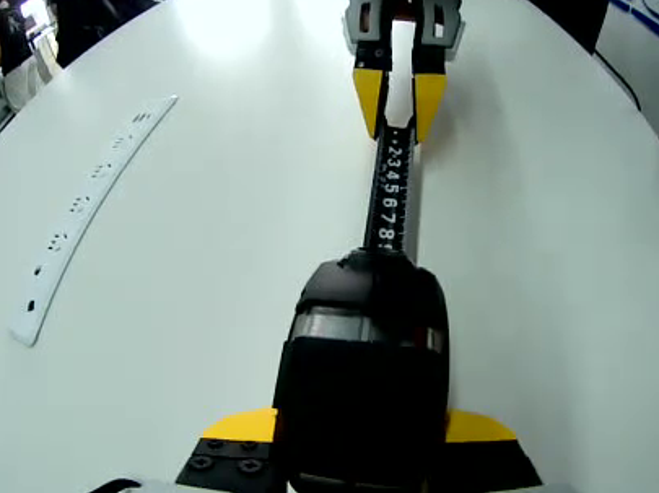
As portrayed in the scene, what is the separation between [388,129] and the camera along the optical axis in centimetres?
22.4

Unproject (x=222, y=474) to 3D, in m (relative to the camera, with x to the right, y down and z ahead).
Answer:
(-0.028, 0.055, 0.068)

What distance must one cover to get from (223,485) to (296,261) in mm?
140

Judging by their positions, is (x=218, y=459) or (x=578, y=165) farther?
(x=578, y=165)

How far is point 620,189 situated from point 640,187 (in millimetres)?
30

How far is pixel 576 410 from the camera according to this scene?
0.409 ft

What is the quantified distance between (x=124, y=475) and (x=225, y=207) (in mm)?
181

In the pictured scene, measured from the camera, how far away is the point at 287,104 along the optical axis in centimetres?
29.7

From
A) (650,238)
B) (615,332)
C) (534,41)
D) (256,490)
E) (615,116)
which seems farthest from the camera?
(534,41)

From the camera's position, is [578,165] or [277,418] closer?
[277,418]

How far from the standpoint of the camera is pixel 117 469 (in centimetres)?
13.0

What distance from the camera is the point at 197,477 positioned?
2.59 inches

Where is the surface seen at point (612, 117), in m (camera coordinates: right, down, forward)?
(0.309, -0.149, 0.266)

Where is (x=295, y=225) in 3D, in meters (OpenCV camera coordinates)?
(-0.021, -0.013, 0.211)

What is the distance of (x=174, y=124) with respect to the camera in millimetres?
304

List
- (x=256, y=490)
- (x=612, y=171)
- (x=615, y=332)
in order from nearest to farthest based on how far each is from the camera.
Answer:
(x=256, y=490), (x=615, y=332), (x=612, y=171)

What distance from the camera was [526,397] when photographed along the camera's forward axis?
0.135 metres

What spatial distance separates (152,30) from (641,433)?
0.999m

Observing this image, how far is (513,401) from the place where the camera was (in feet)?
0.444

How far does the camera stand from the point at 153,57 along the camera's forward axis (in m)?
0.463

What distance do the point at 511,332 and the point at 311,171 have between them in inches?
6.56

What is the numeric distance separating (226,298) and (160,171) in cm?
14.7

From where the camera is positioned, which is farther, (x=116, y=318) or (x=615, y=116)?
(x=615, y=116)
